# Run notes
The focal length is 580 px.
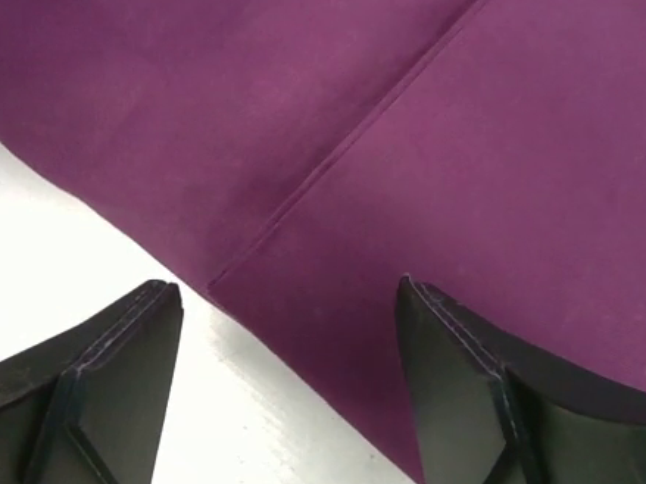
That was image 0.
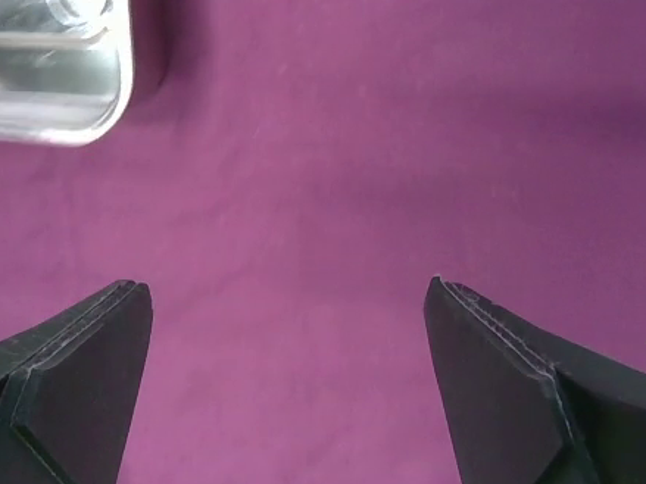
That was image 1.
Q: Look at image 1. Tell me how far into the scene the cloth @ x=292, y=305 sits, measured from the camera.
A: 0.271 metres.
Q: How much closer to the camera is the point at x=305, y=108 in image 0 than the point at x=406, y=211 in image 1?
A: 0.061 metres.
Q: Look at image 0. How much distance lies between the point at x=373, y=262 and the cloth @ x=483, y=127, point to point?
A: 0.051 metres.
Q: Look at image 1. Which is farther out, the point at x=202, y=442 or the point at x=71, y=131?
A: The point at x=202, y=442.
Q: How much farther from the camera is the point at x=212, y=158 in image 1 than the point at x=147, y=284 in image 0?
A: 0.119 metres.
